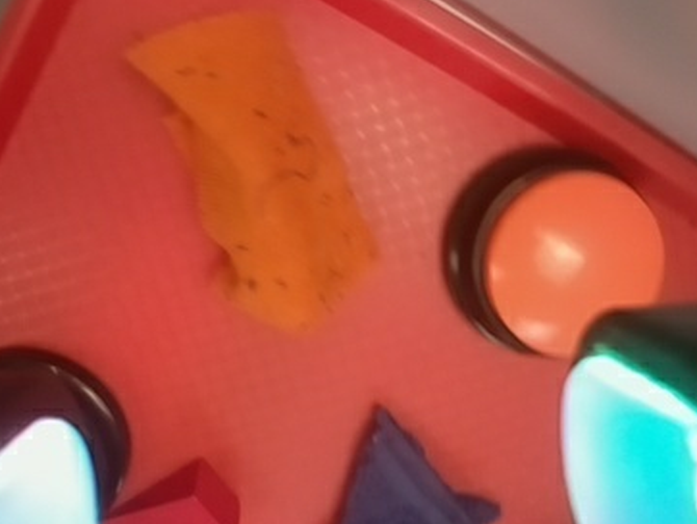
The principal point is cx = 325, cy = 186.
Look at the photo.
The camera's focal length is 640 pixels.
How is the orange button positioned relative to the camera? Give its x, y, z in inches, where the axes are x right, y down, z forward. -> (3.7, 1.1, 9.5)
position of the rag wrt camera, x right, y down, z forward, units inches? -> (-0.9, -0.2, 8.0)
